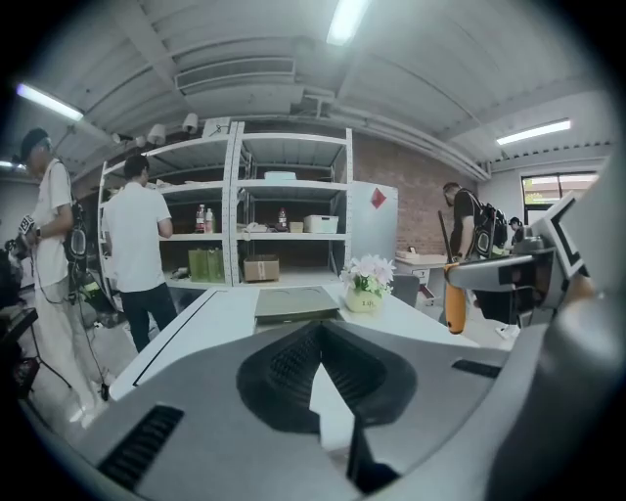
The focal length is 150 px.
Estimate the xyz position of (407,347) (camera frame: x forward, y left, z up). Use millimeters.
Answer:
(58, -46, -49)

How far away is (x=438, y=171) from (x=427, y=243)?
138.8 cm

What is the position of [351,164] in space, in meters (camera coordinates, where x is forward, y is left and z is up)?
(1.145, -0.315, 0.735)

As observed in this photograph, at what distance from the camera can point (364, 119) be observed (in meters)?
1.483

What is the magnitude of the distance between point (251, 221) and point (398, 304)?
1.619m

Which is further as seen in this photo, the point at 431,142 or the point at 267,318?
the point at 431,142

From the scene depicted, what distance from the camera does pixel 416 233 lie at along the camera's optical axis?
2112 millimetres

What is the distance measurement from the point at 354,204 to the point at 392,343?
1312 mm

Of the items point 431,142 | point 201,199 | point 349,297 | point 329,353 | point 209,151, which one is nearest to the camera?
point 329,353

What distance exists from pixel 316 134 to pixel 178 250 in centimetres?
240.4

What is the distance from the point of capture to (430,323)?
0.366 metres

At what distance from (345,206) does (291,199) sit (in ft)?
2.405

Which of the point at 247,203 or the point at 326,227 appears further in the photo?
the point at 247,203

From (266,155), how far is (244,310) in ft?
5.085

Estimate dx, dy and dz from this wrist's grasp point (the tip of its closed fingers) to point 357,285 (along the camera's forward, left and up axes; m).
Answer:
(0.327, -0.123, -0.054)

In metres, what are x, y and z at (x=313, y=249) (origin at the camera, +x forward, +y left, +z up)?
(1.843, 0.017, 0.016)

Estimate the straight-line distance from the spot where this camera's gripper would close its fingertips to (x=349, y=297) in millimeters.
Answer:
404

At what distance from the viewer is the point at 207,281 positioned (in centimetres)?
111.6

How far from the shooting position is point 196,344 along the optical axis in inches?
10.45

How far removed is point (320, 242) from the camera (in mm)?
1845

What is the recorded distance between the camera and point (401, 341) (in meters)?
0.065

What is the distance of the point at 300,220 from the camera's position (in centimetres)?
177.0

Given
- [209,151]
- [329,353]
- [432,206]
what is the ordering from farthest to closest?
[432,206]
[209,151]
[329,353]

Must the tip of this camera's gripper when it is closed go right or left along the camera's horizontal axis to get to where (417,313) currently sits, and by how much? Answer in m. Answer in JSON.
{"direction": "right", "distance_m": 0.347}

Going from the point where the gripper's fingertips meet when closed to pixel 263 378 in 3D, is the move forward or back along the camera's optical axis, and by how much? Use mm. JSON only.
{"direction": "back", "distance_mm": 57}

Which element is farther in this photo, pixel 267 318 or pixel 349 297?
pixel 349 297

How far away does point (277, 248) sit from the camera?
5.814 feet
